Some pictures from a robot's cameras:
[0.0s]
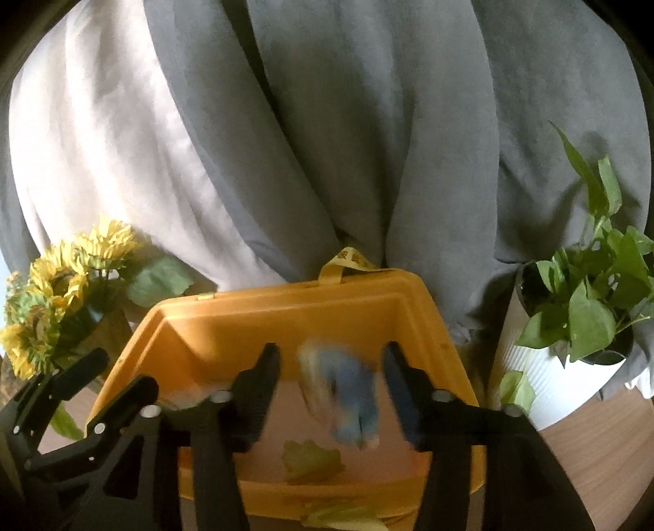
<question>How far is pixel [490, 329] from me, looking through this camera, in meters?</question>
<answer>I'd estimate 0.29 m.</answer>
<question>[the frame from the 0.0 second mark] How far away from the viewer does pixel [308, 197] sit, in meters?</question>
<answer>Maybe 0.22 m.</answer>
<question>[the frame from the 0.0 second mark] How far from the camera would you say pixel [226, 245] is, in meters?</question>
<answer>I'd say 0.32 m.</answer>
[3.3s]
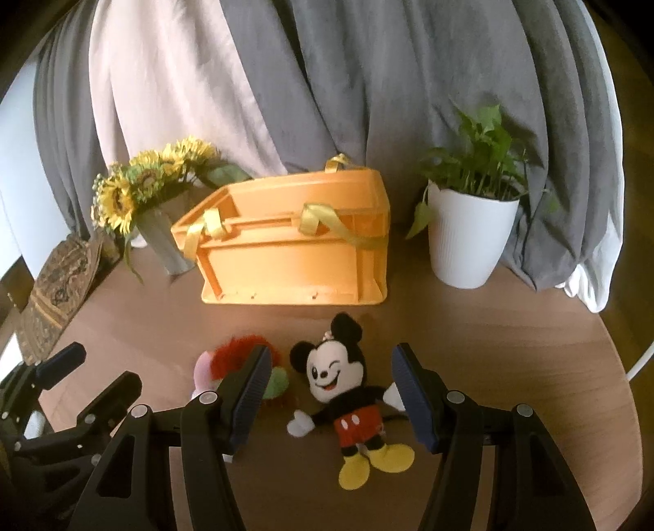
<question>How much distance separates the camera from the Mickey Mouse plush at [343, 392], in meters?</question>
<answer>It's about 0.21 m away.</answer>
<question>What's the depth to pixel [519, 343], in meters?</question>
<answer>Around 0.26 m.</answer>
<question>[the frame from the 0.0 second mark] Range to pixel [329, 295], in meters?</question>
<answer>Its depth is about 0.23 m.</answer>
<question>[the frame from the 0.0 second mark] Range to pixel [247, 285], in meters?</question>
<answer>Depth: 0.33 m.</answer>
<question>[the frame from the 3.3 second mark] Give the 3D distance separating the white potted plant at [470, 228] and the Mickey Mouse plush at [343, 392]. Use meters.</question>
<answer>It's about 0.24 m.</answer>
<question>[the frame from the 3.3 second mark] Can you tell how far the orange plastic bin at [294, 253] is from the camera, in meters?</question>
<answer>0.31 m.</answer>
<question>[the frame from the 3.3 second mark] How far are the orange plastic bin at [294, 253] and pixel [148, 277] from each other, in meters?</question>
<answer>Estimated: 0.42 m.</answer>
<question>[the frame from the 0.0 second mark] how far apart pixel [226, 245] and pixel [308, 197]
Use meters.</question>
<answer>Looks like 0.15 m.</answer>
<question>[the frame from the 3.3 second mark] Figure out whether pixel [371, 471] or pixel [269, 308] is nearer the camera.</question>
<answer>Pixel [371, 471], by the look of it.</answer>
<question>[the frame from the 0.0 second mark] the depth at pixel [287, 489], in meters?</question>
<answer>0.09 m or so.</answer>
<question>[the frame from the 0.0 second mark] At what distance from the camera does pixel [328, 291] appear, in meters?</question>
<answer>Estimated at 0.23 m.</answer>
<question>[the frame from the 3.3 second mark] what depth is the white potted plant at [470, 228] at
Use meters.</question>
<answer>It's about 0.28 m away.</answer>
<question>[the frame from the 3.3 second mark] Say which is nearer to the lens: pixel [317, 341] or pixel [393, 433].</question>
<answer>Pixel [393, 433] is closer to the camera.</answer>
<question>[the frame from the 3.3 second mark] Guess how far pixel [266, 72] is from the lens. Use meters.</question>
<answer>0.31 m, roughly.</answer>
